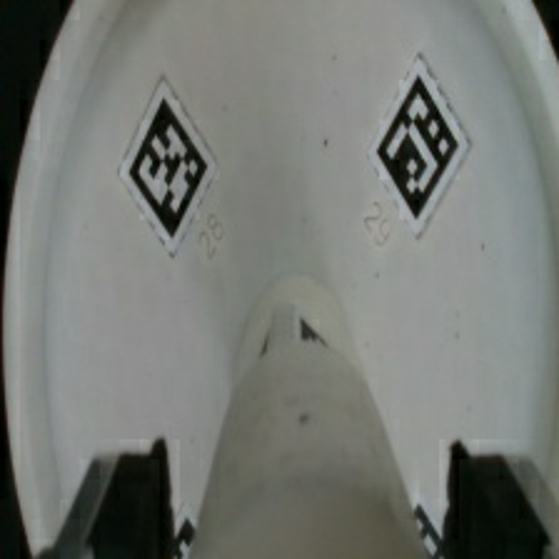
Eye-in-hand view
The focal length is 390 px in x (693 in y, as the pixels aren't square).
Query: Where along the depth axis is point (36,293), counting from the camera?
Result: Maybe 5.5in.
Query: Estimate depth: point (185,101).
Result: Approximately 5.5in.
Query: Measure how far point (185,101) and point (145,432) are from each other.
Result: ~2.8in
Query: What's the length of the vector from point (360,263) to point (228,248)?
Result: The distance is about 1.9in.
